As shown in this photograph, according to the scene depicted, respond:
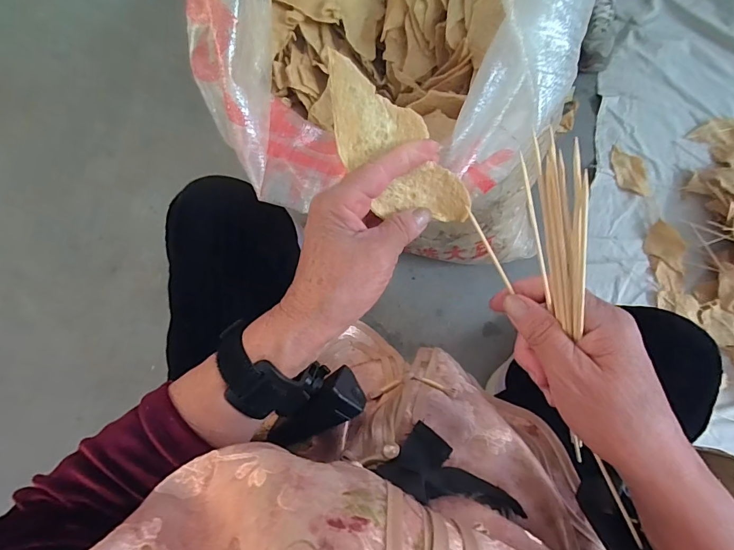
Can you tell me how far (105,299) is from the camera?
0.843m

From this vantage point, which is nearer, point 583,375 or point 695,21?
point 583,375

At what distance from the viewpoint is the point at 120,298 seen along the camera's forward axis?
0.846m

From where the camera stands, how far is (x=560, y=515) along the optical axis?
1.014 ft

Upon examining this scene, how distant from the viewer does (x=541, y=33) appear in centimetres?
32.5

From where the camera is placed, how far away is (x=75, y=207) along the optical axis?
89.0cm

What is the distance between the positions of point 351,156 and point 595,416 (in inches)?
8.28

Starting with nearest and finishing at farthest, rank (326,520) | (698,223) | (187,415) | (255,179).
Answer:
(326,520) → (187,415) → (255,179) → (698,223)

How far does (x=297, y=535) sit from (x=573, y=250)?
173mm

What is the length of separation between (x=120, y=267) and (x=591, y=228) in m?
1.021

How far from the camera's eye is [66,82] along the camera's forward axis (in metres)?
0.975

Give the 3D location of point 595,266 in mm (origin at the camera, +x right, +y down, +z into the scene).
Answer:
(464, -17, 827)

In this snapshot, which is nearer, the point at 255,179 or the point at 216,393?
the point at 216,393

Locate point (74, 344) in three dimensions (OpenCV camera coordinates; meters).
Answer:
(-0.592, 0.141, 0.825)

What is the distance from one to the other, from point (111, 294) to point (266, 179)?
658 millimetres

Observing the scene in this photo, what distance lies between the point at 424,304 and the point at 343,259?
2.057 feet

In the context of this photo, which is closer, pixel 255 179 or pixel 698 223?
pixel 255 179

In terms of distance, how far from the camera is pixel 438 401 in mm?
339

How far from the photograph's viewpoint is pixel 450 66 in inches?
17.19

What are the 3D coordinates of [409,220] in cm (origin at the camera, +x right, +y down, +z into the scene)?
(2.8, -3.6, 26.9)

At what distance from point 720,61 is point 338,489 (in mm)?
1257

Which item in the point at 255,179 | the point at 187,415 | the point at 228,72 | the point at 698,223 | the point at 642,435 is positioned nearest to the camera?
the point at 642,435

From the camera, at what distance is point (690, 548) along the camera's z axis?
0.211 meters
